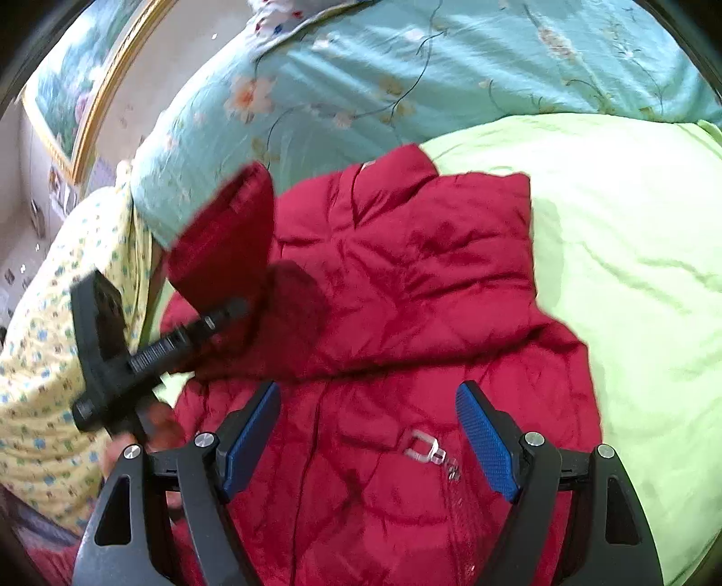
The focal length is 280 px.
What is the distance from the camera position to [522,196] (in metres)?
0.210

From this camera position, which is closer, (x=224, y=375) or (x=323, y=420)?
(x=323, y=420)

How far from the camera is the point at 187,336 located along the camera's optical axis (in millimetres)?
160

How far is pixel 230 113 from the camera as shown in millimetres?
371

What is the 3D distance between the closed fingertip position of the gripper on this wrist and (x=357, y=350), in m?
0.095

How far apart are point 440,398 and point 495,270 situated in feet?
0.337

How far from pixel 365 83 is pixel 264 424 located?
461mm

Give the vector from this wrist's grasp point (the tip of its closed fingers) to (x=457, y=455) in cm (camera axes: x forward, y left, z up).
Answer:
(2.0, -5.7, -5.6)

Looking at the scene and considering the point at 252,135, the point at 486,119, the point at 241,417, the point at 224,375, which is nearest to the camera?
the point at 241,417

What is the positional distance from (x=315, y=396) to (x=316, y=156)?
1.346 feet

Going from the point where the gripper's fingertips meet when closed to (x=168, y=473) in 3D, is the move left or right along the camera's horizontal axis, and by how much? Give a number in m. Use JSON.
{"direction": "left", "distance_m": 0.059}

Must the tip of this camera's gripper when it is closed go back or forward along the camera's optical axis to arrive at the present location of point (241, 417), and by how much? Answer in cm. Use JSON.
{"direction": "back", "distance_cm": 4.5}

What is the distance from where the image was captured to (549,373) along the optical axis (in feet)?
0.474

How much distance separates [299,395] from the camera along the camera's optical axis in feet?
0.812

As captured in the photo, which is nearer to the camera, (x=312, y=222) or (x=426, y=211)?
(x=426, y=211)

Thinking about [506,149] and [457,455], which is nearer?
[457,455]

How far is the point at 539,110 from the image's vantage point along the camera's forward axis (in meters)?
0.293

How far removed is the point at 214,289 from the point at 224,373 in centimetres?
14.6

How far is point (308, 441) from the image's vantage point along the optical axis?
0.699 ft

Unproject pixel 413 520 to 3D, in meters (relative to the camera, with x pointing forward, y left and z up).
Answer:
(0.134, -0.030, -0.132)

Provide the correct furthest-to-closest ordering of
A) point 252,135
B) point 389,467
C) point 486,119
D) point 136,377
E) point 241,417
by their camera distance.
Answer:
point 252,135 → point 486,119 → point 389,467 → point 136,377 → point 241,417

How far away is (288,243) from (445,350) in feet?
0.975

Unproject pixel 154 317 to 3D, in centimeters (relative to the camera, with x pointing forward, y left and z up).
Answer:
(63.7, 61.3, -2.5)

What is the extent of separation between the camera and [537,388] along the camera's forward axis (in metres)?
0.143

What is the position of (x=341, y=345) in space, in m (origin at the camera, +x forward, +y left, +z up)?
(0.236, 0.021, -0.032)

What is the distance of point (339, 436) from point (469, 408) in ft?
0.452

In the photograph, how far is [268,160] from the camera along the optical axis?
0.450m
